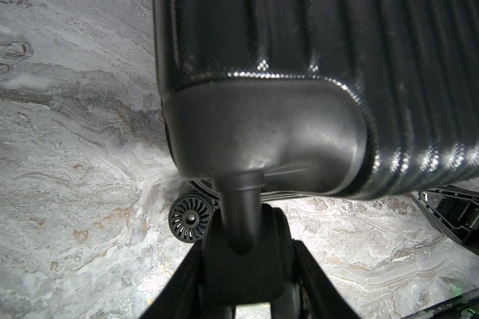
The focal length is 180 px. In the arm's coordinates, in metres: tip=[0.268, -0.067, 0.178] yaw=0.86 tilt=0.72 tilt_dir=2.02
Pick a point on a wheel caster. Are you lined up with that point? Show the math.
Wheel caster: at (192, 208)
Going straight down, the gripper lands at: (253, 254)
Offset right in the picture ~ -0.029 m
Offset up in the picture ~ 0.009 m
Picture right, in the arm's axes = (cos(yaw), sin(yaw)) = (cos(0.86), sin(0.86)) = (0.652, 0.758)
Picture up, in the arm's axes = (-sin(yaw), cos(yaw)) = (-0.758, 0.652)
Move = offset right * picture right + offset up * picture up = -0.029 * (0.652, 0.758) + 0.009 * (-0.758, 0.652) = (-0.026, -0.016) m
Goal = tip + move = (0.268, -0.067) + (-0.026, -0.016) = (0.242, -0.083) m
Distance to move = sqrt((-0.026)**2 + (-0.016)**2) = 0.031 m
Lined up (within 0.02 m)? 0.031 >= 0.02, so no
